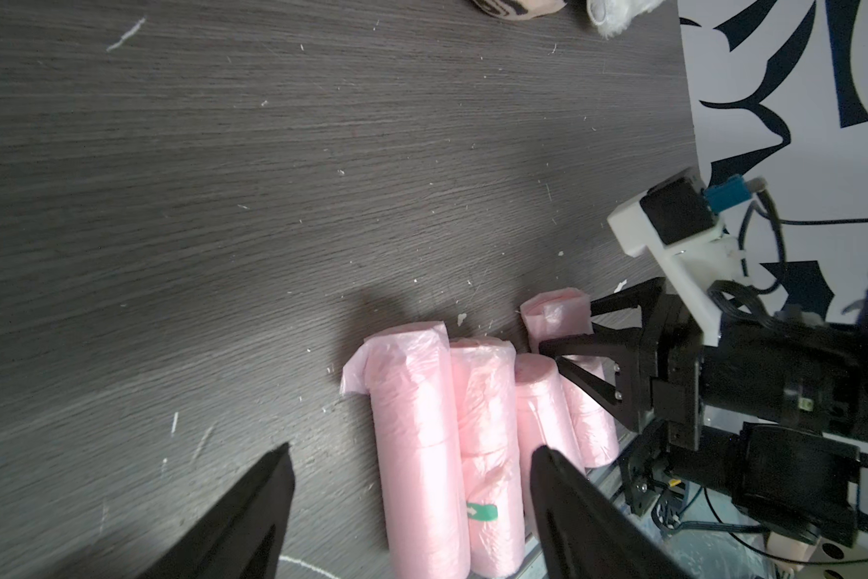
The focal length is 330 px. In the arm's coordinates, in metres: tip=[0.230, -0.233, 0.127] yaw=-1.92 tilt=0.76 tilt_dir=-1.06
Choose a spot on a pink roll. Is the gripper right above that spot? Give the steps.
Pink roll: at (483, 357)
Where the gripper would land: (304, 391)
Gap right in the picture ≈ 0.100 m
Gap up in the picture ≈ 0.016 m
Picture right, in the arm's axes = (cos(yaw), sin(yaw)) = (cos(-1.92), sin(-1.92)) = (-0.342, -0.940)
Picture up, in the arm's axes = (-sin(yaw), cos(yaw)) = (0.940, -0.342)
Move = gap right × picture right + gap up × picture up = 0.100 × (-0.342, -0.940) + 0.016 × (0.940, -0.342) = (-0.019, -0.099) m
Target = tip + move = (0.230, -0.233) + (-0.019, -0.099) = (0.211, -0.332) m
Distance to move = √((-0.019)² + (-0.099)²) = 0.101 m
Lined up (within 0.02 m)? 0.101 ≥ 0.02, so no
